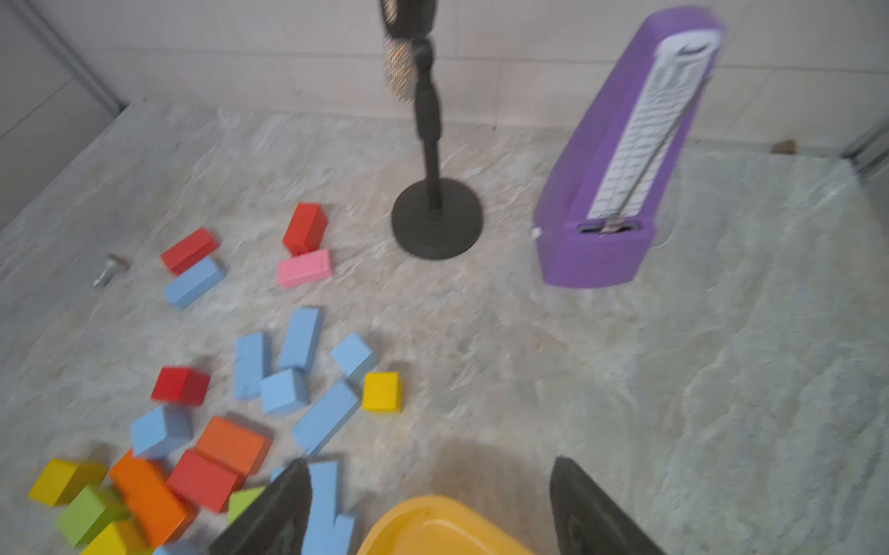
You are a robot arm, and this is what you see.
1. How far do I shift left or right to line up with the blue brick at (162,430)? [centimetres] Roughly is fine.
left: 25
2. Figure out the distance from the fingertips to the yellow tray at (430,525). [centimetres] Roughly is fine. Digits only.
20
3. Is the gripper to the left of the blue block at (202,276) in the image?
no
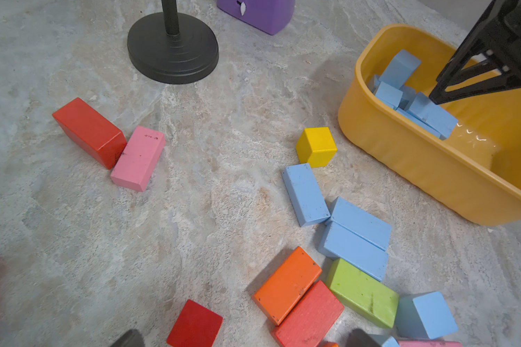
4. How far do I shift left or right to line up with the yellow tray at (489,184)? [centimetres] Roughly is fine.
right: 22
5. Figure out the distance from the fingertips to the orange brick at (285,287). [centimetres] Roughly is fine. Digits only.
10
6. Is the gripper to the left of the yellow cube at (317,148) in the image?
yes
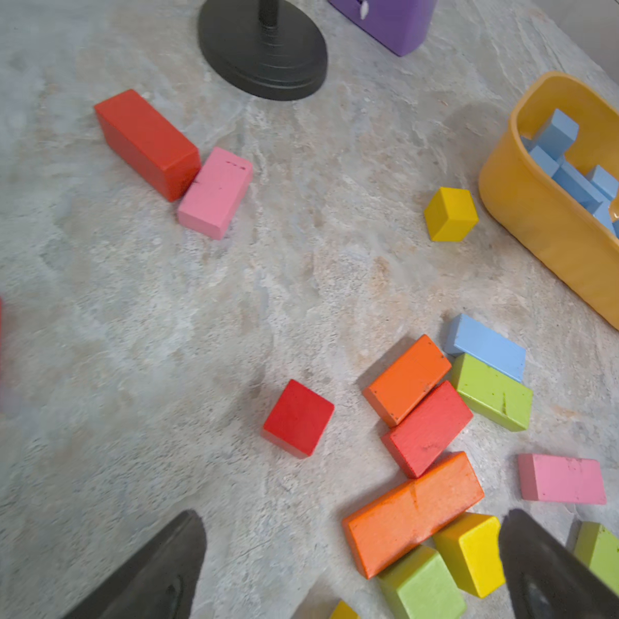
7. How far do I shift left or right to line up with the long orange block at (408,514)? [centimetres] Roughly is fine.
right: 3
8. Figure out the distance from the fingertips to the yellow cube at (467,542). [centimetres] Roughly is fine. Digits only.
12
